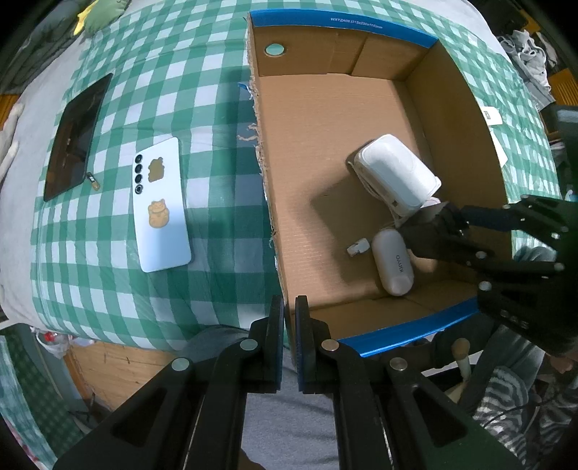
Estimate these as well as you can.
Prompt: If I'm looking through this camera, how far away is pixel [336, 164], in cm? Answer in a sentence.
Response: The camera is separated from pixel [336, 164] by 23.9 centimetres.

